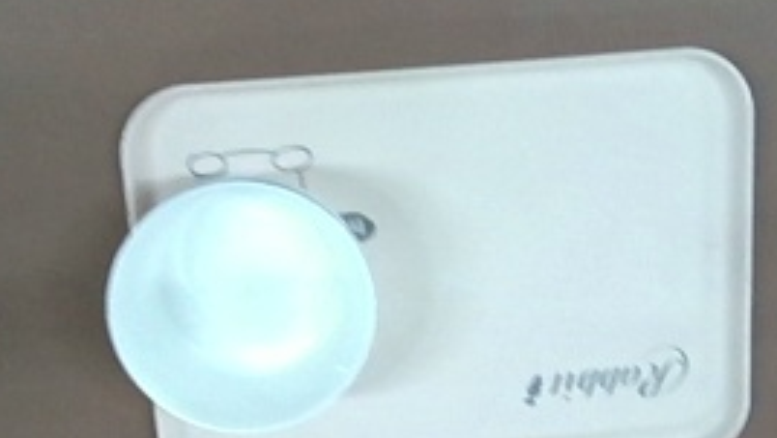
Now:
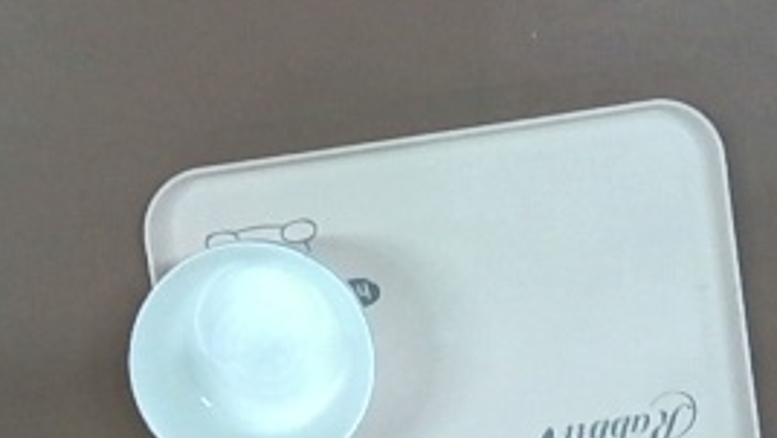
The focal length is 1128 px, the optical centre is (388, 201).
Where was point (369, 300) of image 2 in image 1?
[364, 237]
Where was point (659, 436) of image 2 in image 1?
[648, 390]
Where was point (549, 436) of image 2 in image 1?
[537, 384]
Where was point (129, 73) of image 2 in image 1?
out of view
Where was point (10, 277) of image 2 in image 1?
out of view
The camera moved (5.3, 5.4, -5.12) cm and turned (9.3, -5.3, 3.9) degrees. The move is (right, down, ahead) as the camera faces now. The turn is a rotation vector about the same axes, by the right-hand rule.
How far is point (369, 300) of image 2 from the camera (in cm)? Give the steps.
Same point in image 1: (364, 237)
Lens distortion: small
Without the rotation = (364, 237) rotated by (-9.3, 5.3, -3.9) degrees = (478, 421)
Shift in y = 421 - 300 = 121 px
Pixels from centre = 421 - 201 = 220 px
Depth = (focal length * move down - pixels from centre * move ahead) / shift = (1128 * 5.4 - 220 * (-5.12)) / 121 = (6091.2 - (-1126.4)) / 121 = 7217.6 / 121 = 59.6 cm
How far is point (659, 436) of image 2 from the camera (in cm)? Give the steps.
Same point in image 1: (648, 390)
Lens distortion: small
Without the rotation = (648, 390) rotated by (-9.3, 5.3, -3.9) degrees = (794, 570)
Shift in x = 794 - 659 = 135 px
Pixels from centre = 794 - 388 = 406 px
Depth = (focal length * move right - pixels from centre * move ahead) / shift = (1128 * 5.3 - 406 * (-5.12)) / 135 = (5978.4 - (-2078.72)) / 135 = 8057.12 / 135 = 59.7 cm
